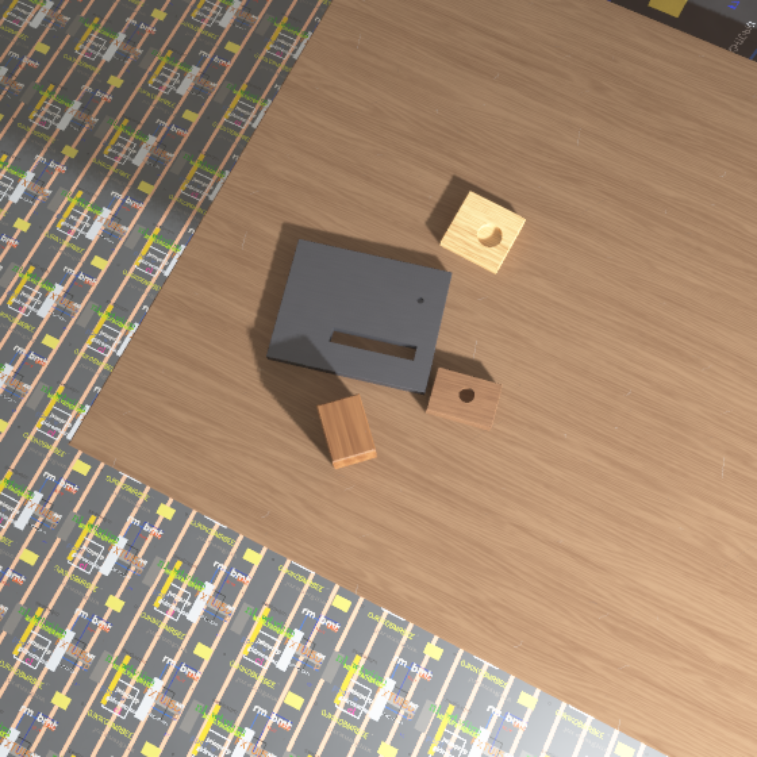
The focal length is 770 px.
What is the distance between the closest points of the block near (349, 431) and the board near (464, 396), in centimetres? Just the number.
5.5
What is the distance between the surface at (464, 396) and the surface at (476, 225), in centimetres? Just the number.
16.7
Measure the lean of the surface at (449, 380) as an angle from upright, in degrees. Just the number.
90
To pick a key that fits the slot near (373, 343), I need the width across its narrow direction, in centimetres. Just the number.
1.4
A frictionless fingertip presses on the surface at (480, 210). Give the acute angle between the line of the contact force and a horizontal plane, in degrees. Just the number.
90
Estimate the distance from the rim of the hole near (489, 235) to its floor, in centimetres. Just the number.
0.6
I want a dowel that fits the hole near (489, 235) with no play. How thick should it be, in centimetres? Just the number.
2.4
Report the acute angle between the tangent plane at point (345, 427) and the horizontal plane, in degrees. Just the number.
0
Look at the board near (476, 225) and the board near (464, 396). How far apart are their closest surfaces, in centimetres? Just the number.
10.7
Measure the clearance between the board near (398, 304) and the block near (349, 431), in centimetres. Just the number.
2.1
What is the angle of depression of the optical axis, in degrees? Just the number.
77
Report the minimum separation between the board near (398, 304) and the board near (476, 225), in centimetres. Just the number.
2.3
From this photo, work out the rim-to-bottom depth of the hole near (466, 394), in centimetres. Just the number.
0.8
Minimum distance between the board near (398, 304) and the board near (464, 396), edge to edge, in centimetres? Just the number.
0.5
